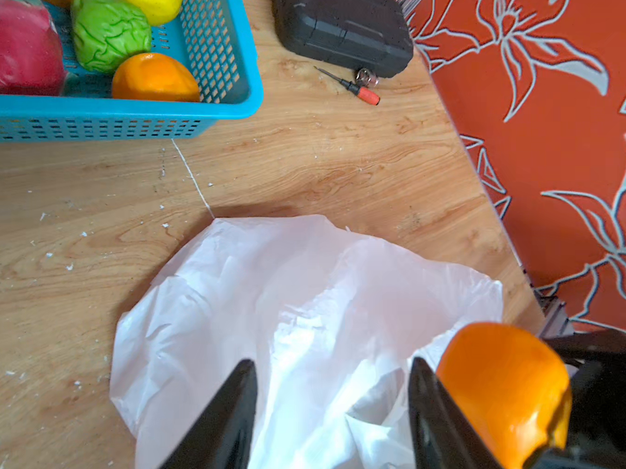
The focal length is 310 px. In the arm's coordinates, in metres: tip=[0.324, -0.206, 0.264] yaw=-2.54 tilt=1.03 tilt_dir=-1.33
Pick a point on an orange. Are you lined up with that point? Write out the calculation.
Orange: at (504, 387)
Where the gripper would land if lowered vertically: (197, 369)
Offset right in the picture ≈ 0.100 m
Offset up in the picture ≈ -0.006 m
Picture right, in the arm's axes = (cos(yaw), sin(yaw)) = (cos(-2.54), sin(-2.54)) = (-0.824, -0.566)
Picture up, in the arm's axes = (-sin(yaw), cos(yaw)) = (0.566, -0.824)
Move = offset right * picture right + offset up * picture up = 0.100 * (-0.824, -0.566) + (-0.006) * (0.566, -0.824) = (-0.086, -0.052) m
New position = tip + move = (0.324, -0.206) + (-0.086, -0.052) = (0.238, -0.258) m
Length of the move = sqrt((-0.086)^2 + (-0.052)^2) = 0.100 m
Lined up (within 0.02 m)? 0.100 >= 0.02, so no
